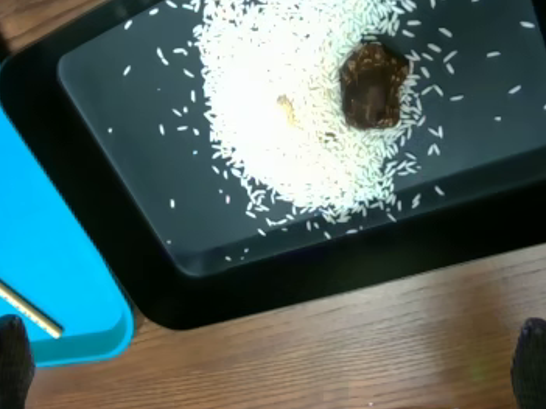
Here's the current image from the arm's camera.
The gripper's remaining advance to be level with the black tray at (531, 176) is 0.167 m.
With respect to the fingers, the black tray is located on the right.
